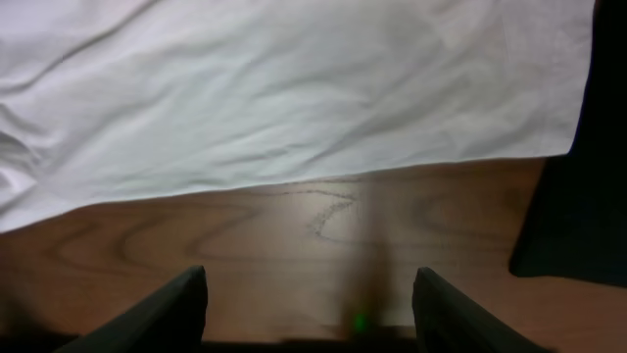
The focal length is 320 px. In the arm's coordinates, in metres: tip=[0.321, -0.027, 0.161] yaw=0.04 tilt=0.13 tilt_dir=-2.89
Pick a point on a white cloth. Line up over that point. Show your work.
White cloth: pixel (172, 97)
Going straight down, the gripper lands at: (339, 122)
Offset right in the image ≈ -0.140 m
Offset up in the image ≈ 0.015 m
Image right, in the arm's axes = (cos(yaw), sin(yaw)) = (cos(0.04), sin(0.04)) = (0.999, 0.040)
Image up, in the arm's axes = (-sin(yaw), cos(yaw)) = (-0.040, 0.999)
Move = offset right × image right + offset up × image up = -0.140 × (0.999, 0.040) + 0.015 × (-0.040, 0.999) = (-0.140, 0.009) m
New position = tip + move = (0.321, -0.027) + (-0.140, 0.009) = (0.181, -0.018) m
Length of the move = √((-0.140)² + 0.009²) = 0.140 m
Lined up to begin with (within 0.02 m)? 0.140 ≥ 0.02, so no
